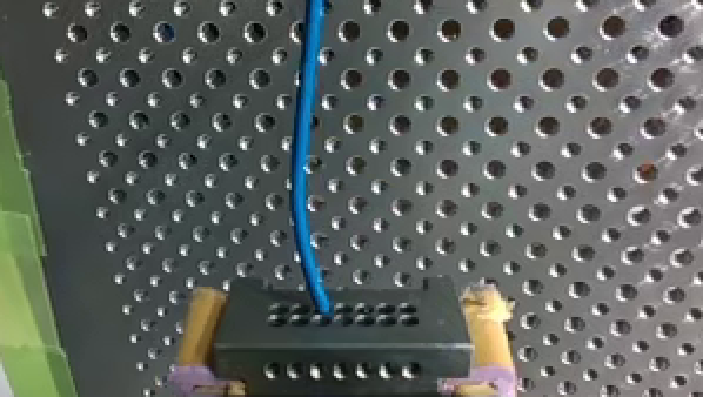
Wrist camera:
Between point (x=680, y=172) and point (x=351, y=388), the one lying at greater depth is point (x=680, y=172).
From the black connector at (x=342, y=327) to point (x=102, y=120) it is 248mm.
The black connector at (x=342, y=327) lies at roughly 116mm from the camera.
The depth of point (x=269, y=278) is 352mm.
